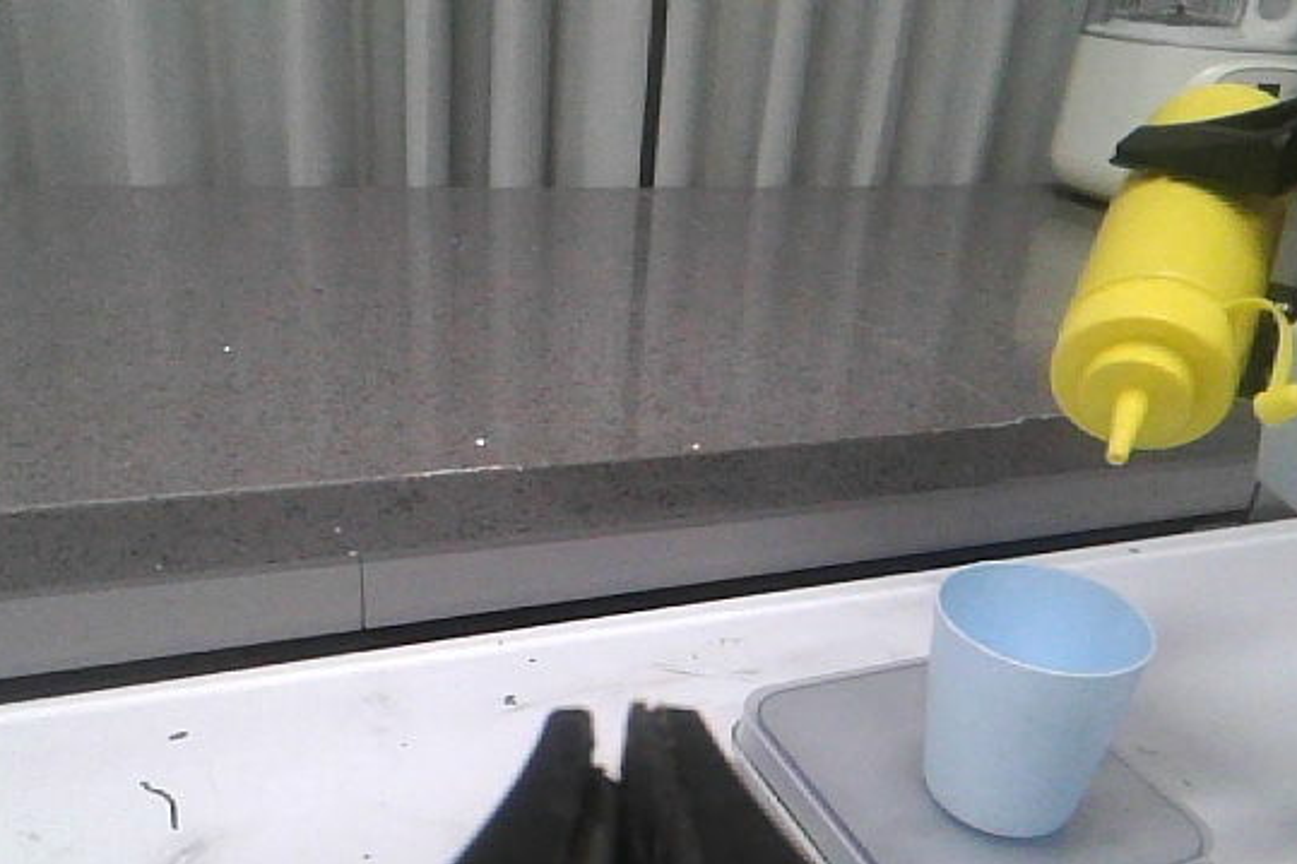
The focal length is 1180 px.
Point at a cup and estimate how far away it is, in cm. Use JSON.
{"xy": [1016, 740], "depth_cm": 41.1}
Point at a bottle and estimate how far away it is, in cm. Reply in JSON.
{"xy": [1153, 338], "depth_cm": 39.5}
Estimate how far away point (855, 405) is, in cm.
67.5
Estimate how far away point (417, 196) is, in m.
1.089
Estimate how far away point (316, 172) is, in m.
1.097
